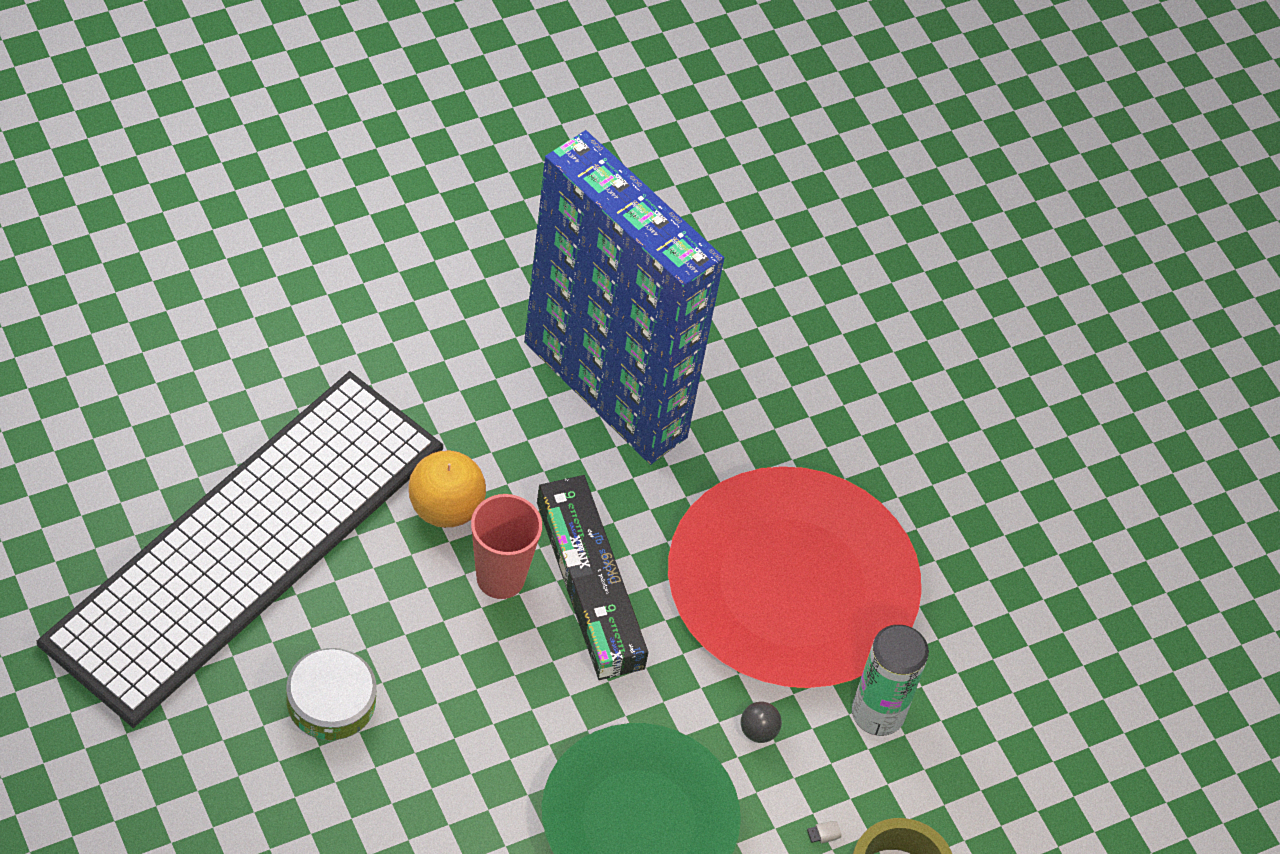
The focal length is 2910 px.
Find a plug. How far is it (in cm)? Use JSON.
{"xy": [824, 832], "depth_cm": 275.0}
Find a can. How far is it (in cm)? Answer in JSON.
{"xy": [331, 694], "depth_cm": 275.1}
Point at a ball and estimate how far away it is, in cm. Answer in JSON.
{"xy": [761, 722], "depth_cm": 277.7}
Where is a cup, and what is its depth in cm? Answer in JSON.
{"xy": [504, 543], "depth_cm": 286.9}
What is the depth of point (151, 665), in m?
2.770
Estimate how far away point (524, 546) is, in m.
2.855
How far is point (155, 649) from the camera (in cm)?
278.0
